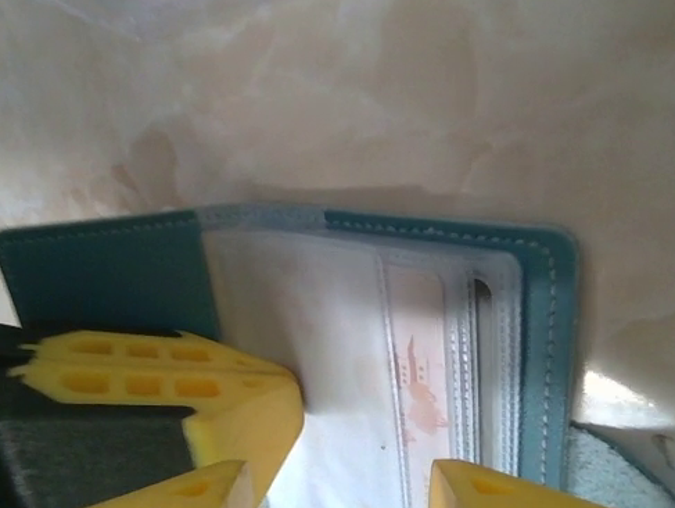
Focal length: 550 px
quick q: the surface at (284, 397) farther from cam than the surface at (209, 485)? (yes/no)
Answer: yes
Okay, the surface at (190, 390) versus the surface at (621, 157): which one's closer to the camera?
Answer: Going with the surface at (621, 157).
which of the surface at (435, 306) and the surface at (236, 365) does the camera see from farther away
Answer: The surface at (236, 365), I'd say.
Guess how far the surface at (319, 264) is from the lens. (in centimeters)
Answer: Roughly 12.3 centimetres from the viewpoint.
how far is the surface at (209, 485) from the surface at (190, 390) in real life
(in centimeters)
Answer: Approximately 5.1 centimetres.
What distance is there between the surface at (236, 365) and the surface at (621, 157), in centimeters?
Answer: Somewhere around 9.9 centimetres.
